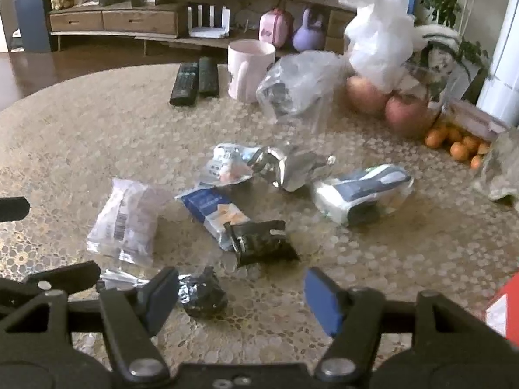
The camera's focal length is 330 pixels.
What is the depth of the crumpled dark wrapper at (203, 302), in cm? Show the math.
Actual span ≈ 4.3 cm
Edge pixels: (194, 273), (208, 318)
Apparent span = √((208 − 194)² + (318 − 273)²) = 47 px
Distance from the camera = focal length × actual span / apparent span = 330 × 4.3 / 47 = 30.2 cm
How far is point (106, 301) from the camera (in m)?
0.080
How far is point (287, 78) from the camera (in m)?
0.483
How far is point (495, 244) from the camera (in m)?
0.357
